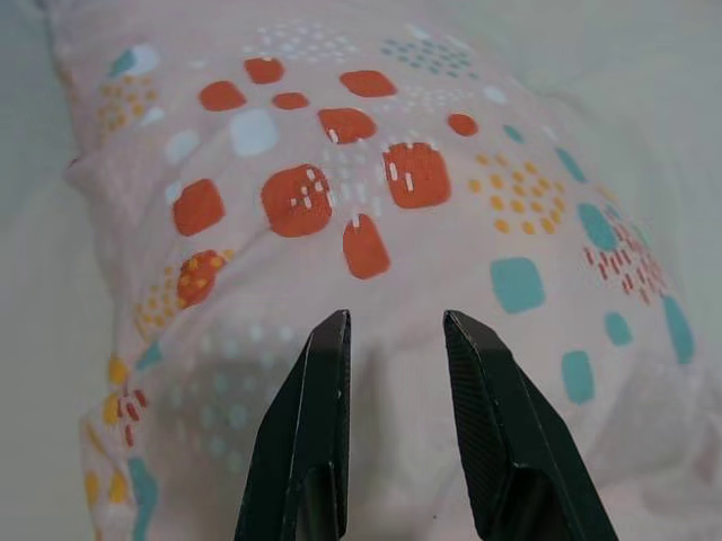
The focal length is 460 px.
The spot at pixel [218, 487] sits 17.6 cm from the camera.
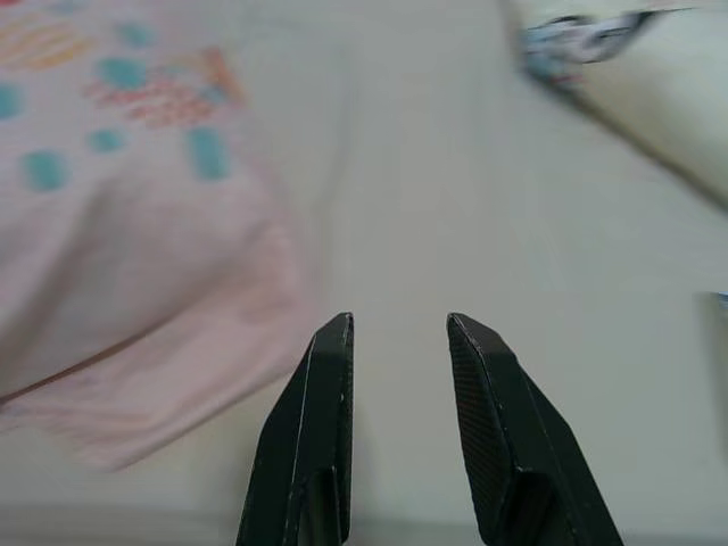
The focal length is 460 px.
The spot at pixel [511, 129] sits 50.9 cm from the camera.
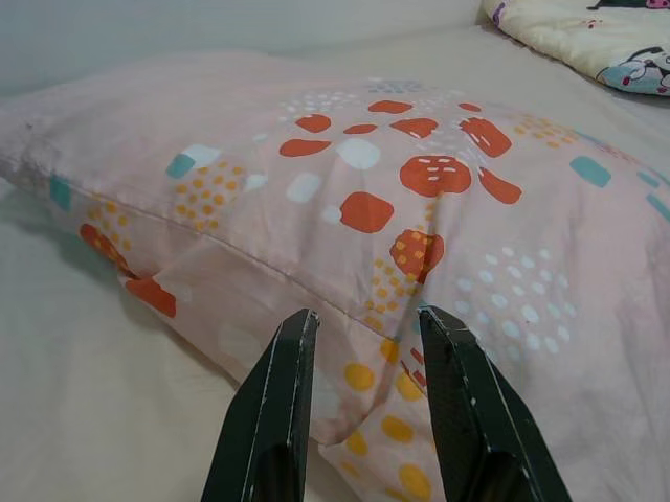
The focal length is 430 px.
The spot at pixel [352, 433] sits 21.5 cm from the camera.
